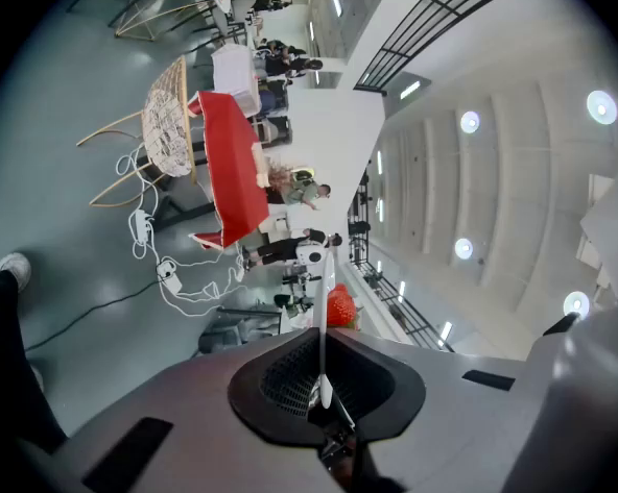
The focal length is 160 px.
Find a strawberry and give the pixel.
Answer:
[341, 303]

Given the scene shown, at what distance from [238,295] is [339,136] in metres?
4.055

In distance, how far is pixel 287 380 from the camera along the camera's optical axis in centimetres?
6.9

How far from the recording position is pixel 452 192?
3.747m

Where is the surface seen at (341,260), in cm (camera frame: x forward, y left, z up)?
(602.8, -127.9, -52.8)

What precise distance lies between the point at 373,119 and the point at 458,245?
154.62 inches

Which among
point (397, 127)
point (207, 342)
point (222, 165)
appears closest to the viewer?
point (222, 165)

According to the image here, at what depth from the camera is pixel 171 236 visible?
38.84 inches

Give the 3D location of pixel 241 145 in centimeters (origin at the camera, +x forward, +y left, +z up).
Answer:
(72.7, 36.0, 53.5)

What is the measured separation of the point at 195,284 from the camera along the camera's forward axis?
1.201 m

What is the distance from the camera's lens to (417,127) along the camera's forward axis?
427.8cm

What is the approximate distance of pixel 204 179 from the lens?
136.4cm

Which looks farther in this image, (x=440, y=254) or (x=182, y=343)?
(x=440, y=254)

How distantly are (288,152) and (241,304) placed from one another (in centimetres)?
332.7

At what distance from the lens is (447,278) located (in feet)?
13.776

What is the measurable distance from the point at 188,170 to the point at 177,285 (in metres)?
0.849

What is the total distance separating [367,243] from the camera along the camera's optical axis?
615.9 centimetres

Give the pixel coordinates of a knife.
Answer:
[325, 289]

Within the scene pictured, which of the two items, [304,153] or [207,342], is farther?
[304,153]
